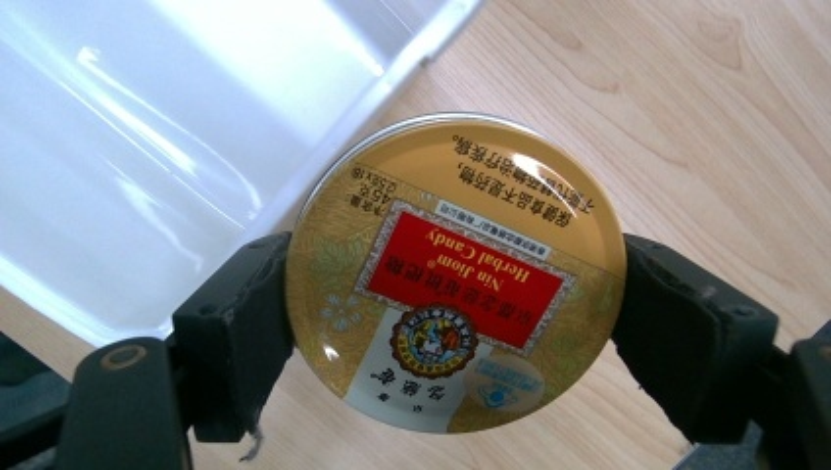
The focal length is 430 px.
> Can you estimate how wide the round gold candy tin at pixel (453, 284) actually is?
2.5 in
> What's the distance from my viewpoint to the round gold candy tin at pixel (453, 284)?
3.1 in
